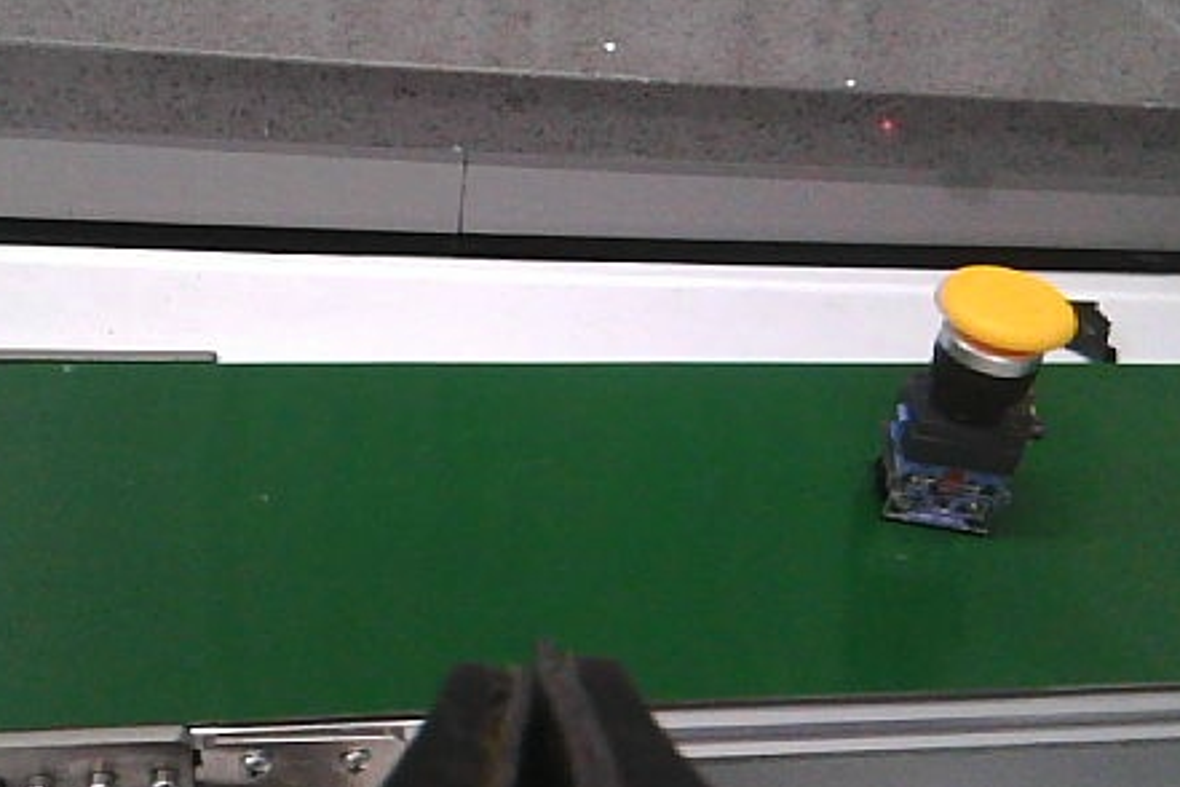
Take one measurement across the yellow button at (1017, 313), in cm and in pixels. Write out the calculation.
Actual span ~ 3.6 cm
Endpoints: (941, 291), (1074, 331)
Apparent span = sqrt((1074 - 941)**2 + (331 - 291)**2) = 139 px
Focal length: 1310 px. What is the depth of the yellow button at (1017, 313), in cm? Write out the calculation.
Distance from the camera = focal length * actual span / apparent span = 1310 * 3.6 / 139 = 33.9 cm
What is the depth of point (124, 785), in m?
0.317
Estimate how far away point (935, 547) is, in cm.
39.3
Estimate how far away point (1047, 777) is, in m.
0.416
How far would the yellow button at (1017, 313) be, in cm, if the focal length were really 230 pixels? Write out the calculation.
Distance from the camera = focal length * actual span / apparent span = 230 * 3.6 / 139 = 6.0 cm
